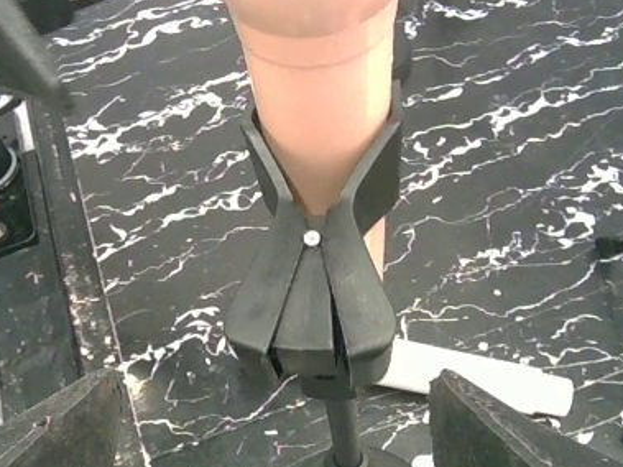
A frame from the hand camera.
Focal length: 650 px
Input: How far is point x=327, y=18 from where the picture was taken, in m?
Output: ~0.126 m
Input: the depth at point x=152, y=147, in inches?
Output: ~25.0 in
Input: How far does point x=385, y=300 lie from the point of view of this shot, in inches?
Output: ~5.7 in
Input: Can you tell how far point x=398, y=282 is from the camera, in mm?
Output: ~512 mm
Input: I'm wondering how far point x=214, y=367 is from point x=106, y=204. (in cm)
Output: ~20.7 cm
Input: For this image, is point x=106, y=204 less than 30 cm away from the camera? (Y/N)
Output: N
